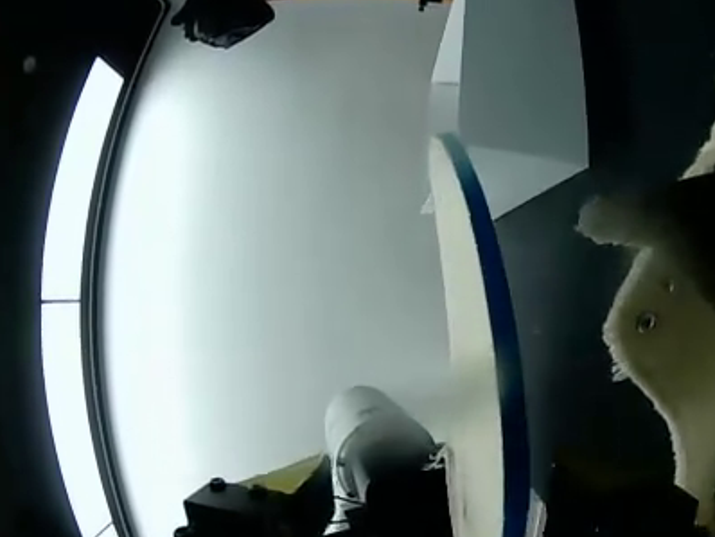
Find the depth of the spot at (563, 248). 37.9 centimetres
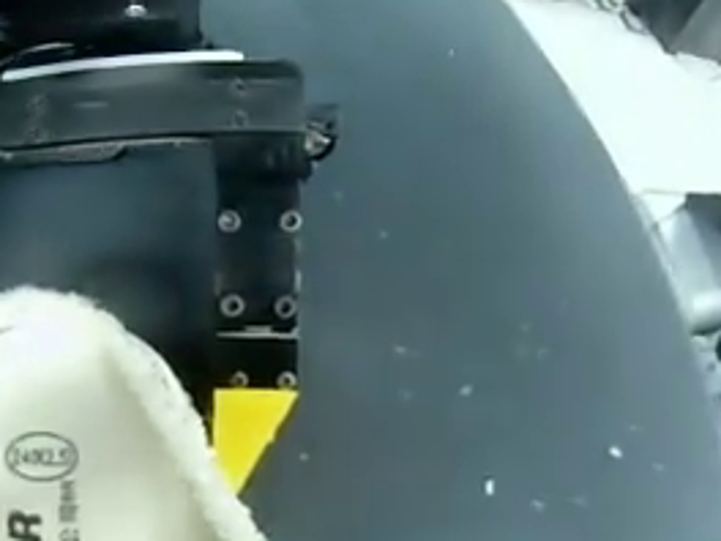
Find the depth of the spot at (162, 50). 12.2 centimetres
